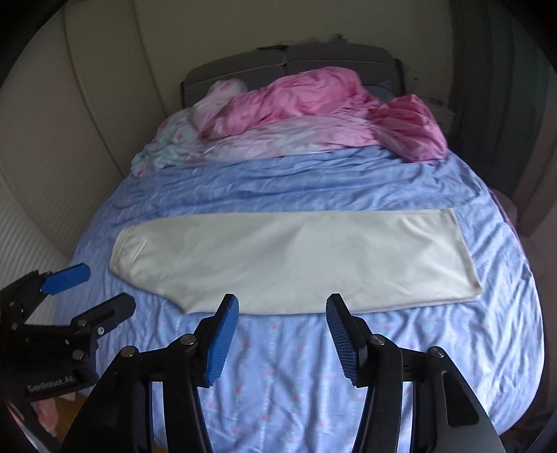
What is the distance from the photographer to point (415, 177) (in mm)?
515

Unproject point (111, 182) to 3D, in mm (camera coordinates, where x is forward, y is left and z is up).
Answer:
(1272, 1370, 457)

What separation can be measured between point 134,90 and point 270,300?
7.267ft

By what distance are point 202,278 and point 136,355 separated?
1.246ft

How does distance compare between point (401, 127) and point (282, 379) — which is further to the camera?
point (401, 127)

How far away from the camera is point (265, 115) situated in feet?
2.304

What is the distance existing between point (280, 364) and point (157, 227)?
47.8cm

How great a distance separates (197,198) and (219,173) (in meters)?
0.117

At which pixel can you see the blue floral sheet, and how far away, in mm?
(278, 383), 300 mm

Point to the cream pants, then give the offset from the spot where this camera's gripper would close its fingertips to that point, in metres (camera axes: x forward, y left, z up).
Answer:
[296,257], offset (0.306, -0.029, -0.001)

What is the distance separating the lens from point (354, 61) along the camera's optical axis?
1.131 m

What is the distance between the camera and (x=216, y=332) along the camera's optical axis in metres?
0.083

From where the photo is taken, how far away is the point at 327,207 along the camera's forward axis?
0.511 meters

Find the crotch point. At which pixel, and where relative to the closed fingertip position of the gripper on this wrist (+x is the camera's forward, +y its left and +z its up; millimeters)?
(186, 308), offset (251, 189, -102)

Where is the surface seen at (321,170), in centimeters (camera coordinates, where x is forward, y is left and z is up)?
(58.9, -11.7, 19.8)

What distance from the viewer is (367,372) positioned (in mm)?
64

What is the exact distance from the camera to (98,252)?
564 mm

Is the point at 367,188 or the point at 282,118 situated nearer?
the point at 367,188

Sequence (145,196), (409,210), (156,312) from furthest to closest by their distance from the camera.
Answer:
(145,196) → (409,210) → (156,312)

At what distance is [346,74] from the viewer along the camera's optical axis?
757mm
